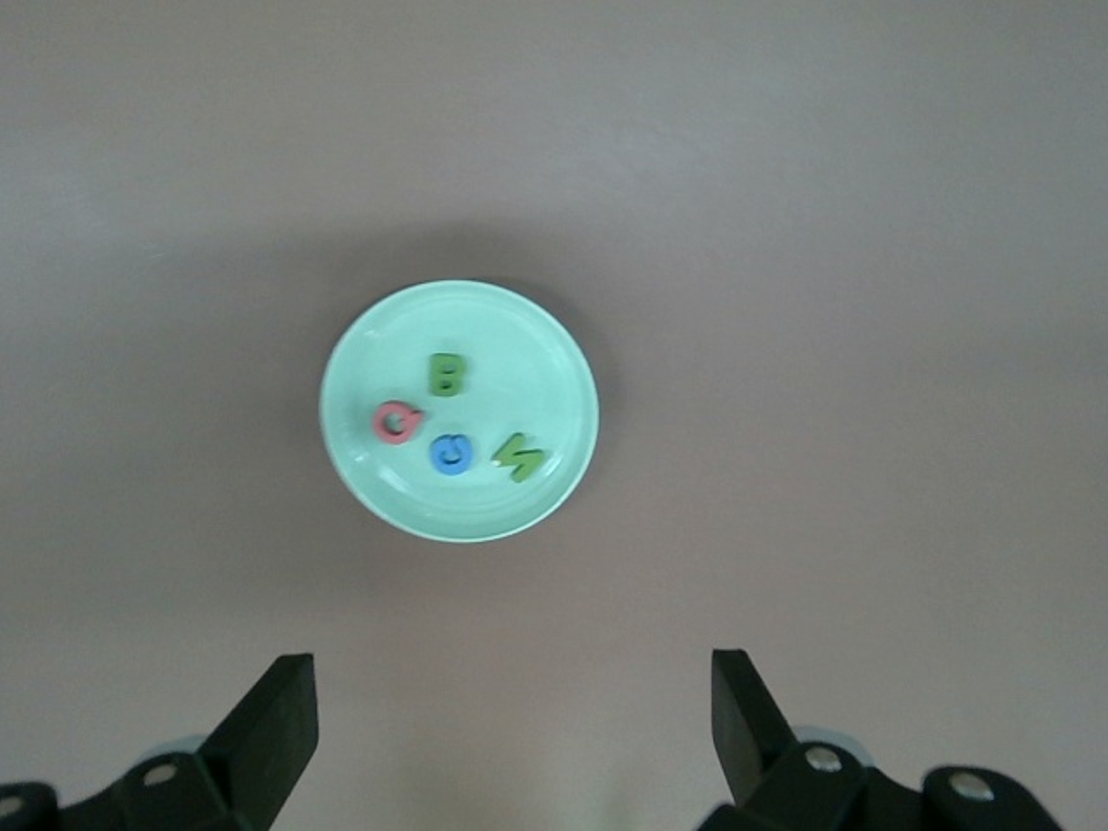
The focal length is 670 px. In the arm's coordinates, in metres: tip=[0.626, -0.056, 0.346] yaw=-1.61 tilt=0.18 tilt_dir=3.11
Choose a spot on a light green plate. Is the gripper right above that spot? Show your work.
Light green plate: pixel (525, 385)
Spot straight below the gripper: (537, 360)
Offset right in the image ≈ -0.009 m
Offset up in the image ≈ -0.018 m
Image right, in the arm's axes = (cos(yaw), sin(yaw)) = (cos(-1.61), sin(-1.61)) = (-0.039, -0.999)
Image up, in the arm's axes = (-sin(yaw), cos(yaw)) = (0.999, -0.039)
Move = offset right · image right + offset up · image up = -0.009 · (-0.039, -0.999) + (-0.018) · (0.999, -0.039) = (-0.018, 0.010) m
Goal = tip + move = (0.626, -0.056) + (-0.018, 0.010) = (0.608, -0.046) m
Distance to move = √((-0.018)² + 0.010²) = 0.021 m
Lined up (within 0.02 m)? 0.021 ≥ 0.02, so no
